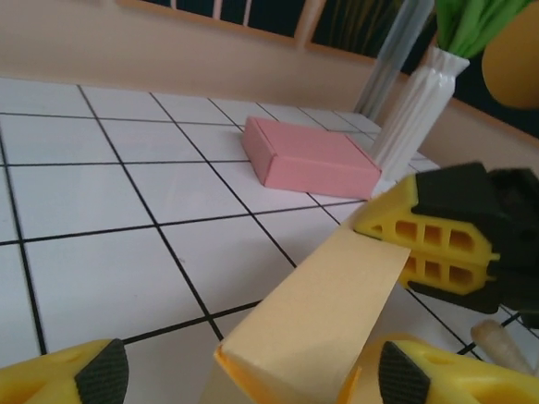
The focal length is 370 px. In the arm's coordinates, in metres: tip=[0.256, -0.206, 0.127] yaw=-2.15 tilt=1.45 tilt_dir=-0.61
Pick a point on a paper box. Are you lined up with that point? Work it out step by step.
Paper box: at (285, 376)
Spot straight below the gripper: below the picture
Offset right in the picture ≈ 0.014 m
Offset up in the picture ≈ 0.006 m
Picture right, in the arm's axes = (cos(yaw), sin(yaw)) = (cos(-2.15), sin(-2.15)) = (-0.547, -0.837)
Picture up, in the arm's axes = (-sin(yaw), cos(yaw)) = (0.837, -0.547)
Move = offset right * picture right + offset up * picture up = 0.014 * (-0.547, -0.837) + 0.006 * (0.837, -0.547) = (-0.003, -0.015) m
Target = tip + move = (0.256, -0.206) + (-0.003, -0.015) = (0.253, -0.221) m
Length of the move = sqrt((-0.003)^2 + (-0.015)^2) = 0.015 m
Lined up (within 0.02 m)? 0.015 < 0.02, so yes
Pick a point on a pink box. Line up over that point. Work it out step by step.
Pink box: at (296, 157)
Spot straight below the gripper: below the picture
Offset right in the picture ≈ 0.073 m
Offset up in the picture ≈ 0.323 m
Picture right, in the arm's axes = (cos(yaw), sin(yaw)) = (cos(-2.15), sin(-2.15)) = (-0.547, -0.837)
Picture up, in the arm's axes = (-sin(yaw), cos(yaw)) = (0.837, -0.547)
Move = offset right * picture right + offset up * picture up = 0.073 * (-0.547, -0.837) + 0.323 * (0.837, -0.547) = (0.230, -0.238) m
Target = tip + move = (0.256, -0.206) + (0.230, -0.238) = (0.486, -0.444) m
Length of the move = sqrt(0.230^2 + (-0.238)^2) = 0.331 m
Lined up before the move (within 0.02 m)? 0.331 >= 0.02, so no
